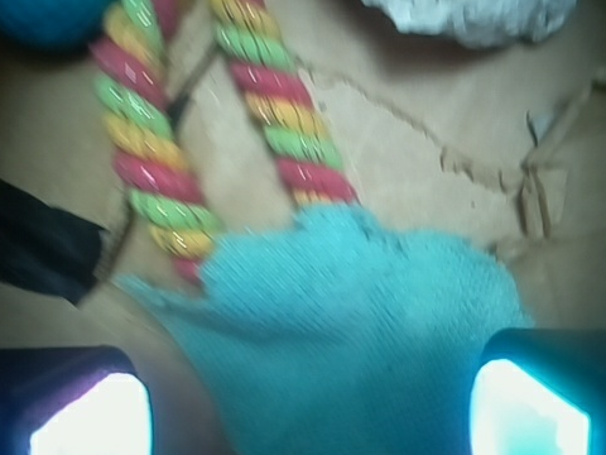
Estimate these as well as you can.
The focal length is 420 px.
(1) Say the depth of the spot at (19, 53). (in millimetres) Leave out the unit.
Solution: 129
(2) Compute the depth of the spot at (183, 441) in camera coordinates. (in millimetres) Leave out the unit.
Solution: 126
(3) Along the viewing direction, how far away is the spot at (520, 196)? (in millimetres) Leave out the unit.
Solution: 126
(4) i need the depth for the spot at (369, 403)
(in millimetres) Leave out the unit.
Solution: 118
(5) For this image, determine the depth of the spot at (316, 278). (in millimetres) Leave out the unit.
Solution: 115
(6) How far is the spot at (155, 235) from me, looking through this camera? (in millimetres) Leave out the unit.
Solution: 116
(7) the camera and the spot at (70, 78) more than 60 millimetres apart?
Solution: yes
